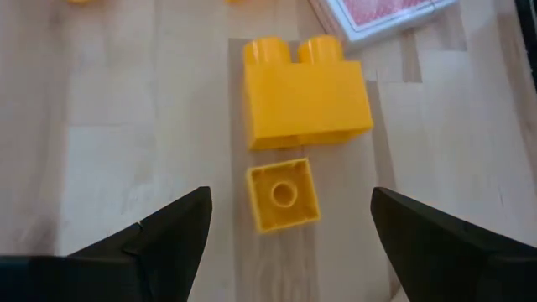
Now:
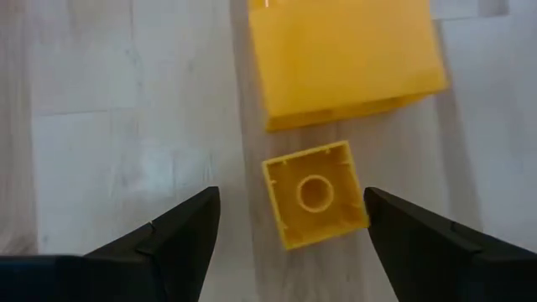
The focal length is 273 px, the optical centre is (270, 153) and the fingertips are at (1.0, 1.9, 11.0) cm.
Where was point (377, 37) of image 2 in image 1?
[329, 91]
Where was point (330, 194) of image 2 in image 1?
[294, 195]
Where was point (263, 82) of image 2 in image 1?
[251, 113]
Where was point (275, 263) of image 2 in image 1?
[250, 247]
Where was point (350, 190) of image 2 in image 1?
[308, 193]
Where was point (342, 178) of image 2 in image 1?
[303, 184]
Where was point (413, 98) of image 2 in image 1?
[353, 134]
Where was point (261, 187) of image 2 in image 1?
[243, 190]
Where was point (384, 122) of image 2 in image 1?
[337, 151]
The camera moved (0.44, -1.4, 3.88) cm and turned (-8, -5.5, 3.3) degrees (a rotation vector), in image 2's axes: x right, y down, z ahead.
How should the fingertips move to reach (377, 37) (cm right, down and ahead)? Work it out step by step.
Same point in image 1: (329, 91)
Lens distortion: small
Corrected for the turn = (329, 91) rotated by (8, 5.5, -3.3) degrees = (355, 43)
Shift in x = 355 - 377 = -22 px
Pixels from centre = 355 - 270 = 85 px
Depth = (focal length * move right - pixels from centre * move ahead) / shift = (273 * 0.44 - 85 * 3.88) / (-22) = (120.12 - 329.8) / (-22) = -209.68 / (-22) = 9.5 cm
Right of the camera = (x - centre x) * depth / focal length = (377 - 270) * 9.5 / 273 = 3.7 cm
Down from the camera = (y - centre y) * depth / focal length = (37 - 153) * 9.5 / 273 = -4.0 cm
From the fingertips = (right, down, depth) - fingertips = (3.7, -4.0, 9.5) - (1.0, 1.9, 11.0) = (2.7, -5.9, -1.5) cm
Between the fingers? no
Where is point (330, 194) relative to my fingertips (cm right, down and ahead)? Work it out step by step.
Same point in image 1: (294, 195)
Lens distortion: small
Corrected for the turn = (294, 195) rotated by (8, 5.5, -3.3) degrees = (322, 155)
Shift in y = 155 - 194 = -39 px
Pixels from centre = 155 - 153 = 2 px
Depth = (focal length * move down - pixels from centre * move ahead) / shift = (273 * (-1.4) - 2 * 3.88) / (-39) = (-382.2 - 7.76) / (-39) = -389.96 / (-39) = 10.0 cm
Right of the camera = (x - centre x) * depth / focal length = (330 - 270) * 10.0 / 273 = 2.2 cm
Down from the camera = (y - centre y) * depth / focal length = (194 - 153) * 10.0 / 273 = 1.5 cm
From the fingertips = (right, down, depth) - fingertips = (2.2, 1.5, 10.0) - (1.0, 1.9, 11.0) = (1.2, -0.4, -1.0) cm
Between the fingers? yes
